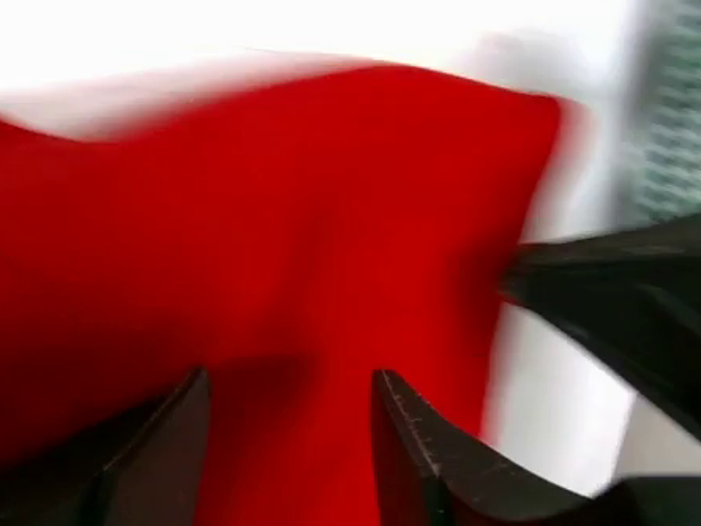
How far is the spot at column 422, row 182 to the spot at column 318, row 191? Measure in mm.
48 millimetres.
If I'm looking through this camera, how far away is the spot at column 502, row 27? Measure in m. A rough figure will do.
0.23 metres.
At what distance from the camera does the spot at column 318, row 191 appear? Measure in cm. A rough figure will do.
17 centimetres.
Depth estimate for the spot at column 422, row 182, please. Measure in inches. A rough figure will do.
8 inches.
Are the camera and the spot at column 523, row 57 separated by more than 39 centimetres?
Nope.
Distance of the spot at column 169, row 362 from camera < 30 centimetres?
Yep.
